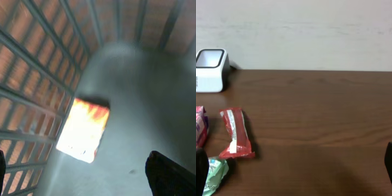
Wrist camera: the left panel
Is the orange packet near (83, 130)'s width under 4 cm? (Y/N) N
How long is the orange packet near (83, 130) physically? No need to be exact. 7 cm
